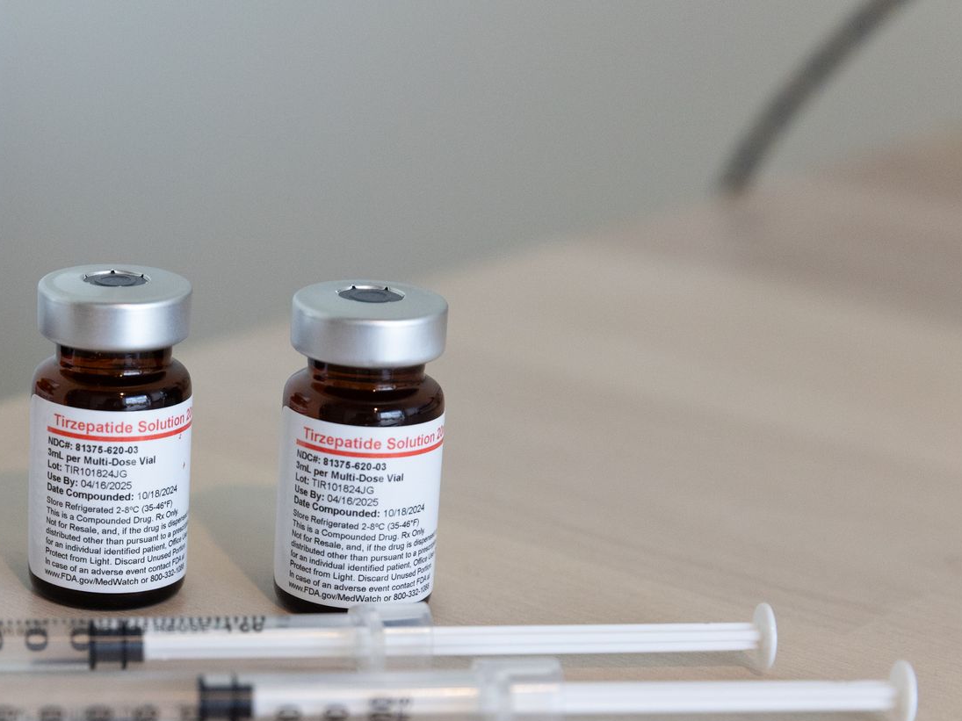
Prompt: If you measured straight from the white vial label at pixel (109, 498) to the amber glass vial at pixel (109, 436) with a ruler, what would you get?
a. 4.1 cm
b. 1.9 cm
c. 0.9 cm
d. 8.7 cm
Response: c. 0.9 cm

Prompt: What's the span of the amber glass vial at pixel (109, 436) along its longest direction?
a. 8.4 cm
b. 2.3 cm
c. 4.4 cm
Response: c. 4.4 cm

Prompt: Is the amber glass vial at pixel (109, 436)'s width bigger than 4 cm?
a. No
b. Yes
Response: a. No

